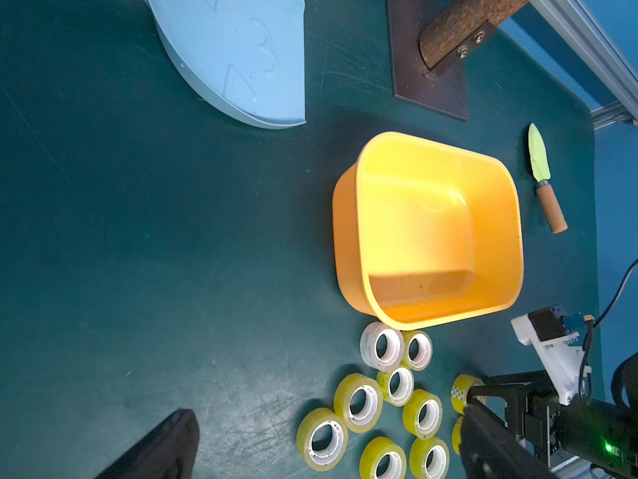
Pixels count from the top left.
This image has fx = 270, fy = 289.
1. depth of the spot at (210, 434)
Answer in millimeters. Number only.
203
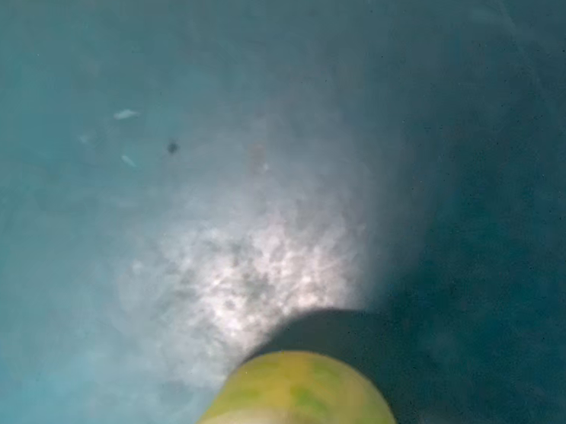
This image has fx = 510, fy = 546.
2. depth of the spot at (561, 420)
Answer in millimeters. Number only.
92
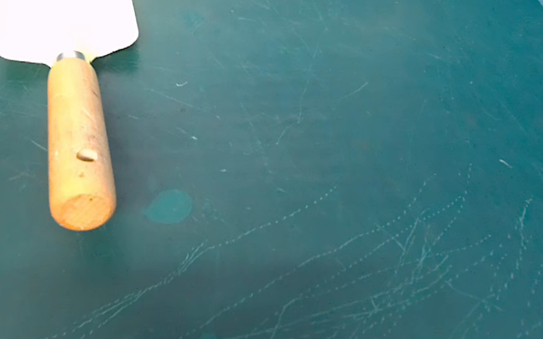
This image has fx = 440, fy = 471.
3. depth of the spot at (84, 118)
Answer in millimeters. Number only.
179
